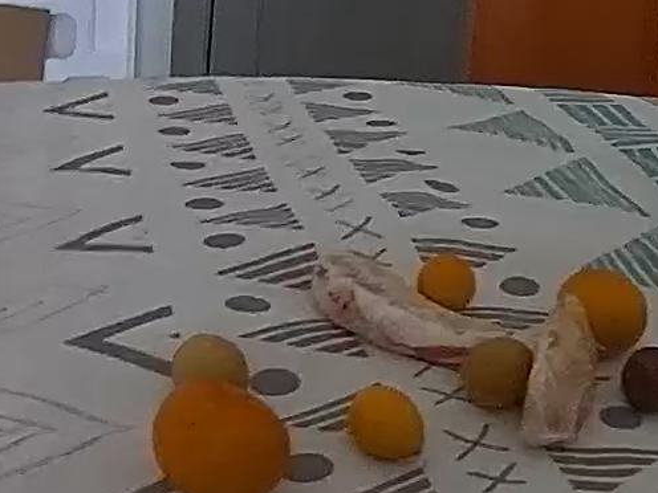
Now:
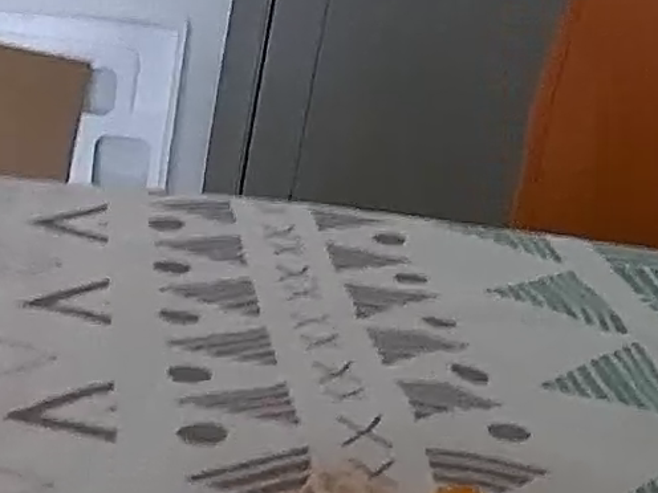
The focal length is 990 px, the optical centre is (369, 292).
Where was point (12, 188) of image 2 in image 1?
[16, 90]
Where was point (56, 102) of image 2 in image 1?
[20, 51]
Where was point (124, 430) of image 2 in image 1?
[157, 244]
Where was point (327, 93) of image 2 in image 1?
[278, 13]
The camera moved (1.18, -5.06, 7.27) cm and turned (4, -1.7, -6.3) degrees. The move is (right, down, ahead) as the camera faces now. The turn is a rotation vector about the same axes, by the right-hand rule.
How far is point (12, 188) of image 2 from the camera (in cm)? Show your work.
Match in image 1: (16, 90)
Lens distortion: too large to triangulate
Estimated depth ≈ 51.8 cm
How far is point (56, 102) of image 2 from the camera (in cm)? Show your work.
Match in image 1: (20, 51)
Lens distortion: too large to triangulate
Estimated depth ≈ 161.7 cm
